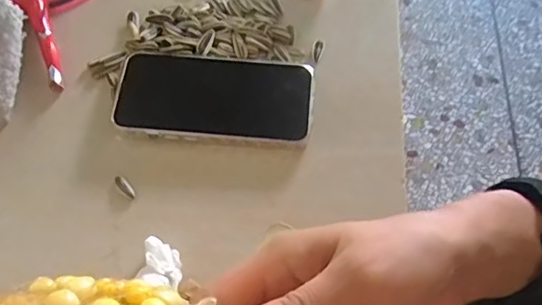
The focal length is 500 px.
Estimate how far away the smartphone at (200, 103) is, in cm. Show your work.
Edges: (117, 90), (311, 105)
Actual span across the line of sight: about 14.8 cm
Apparent span = sqrt((311 - 117)^2 + (105 - 90)^2) = 195 px
Distance = focal length * actual span / apparent span = 500 * 14.8 / 195 = 37.9 cm
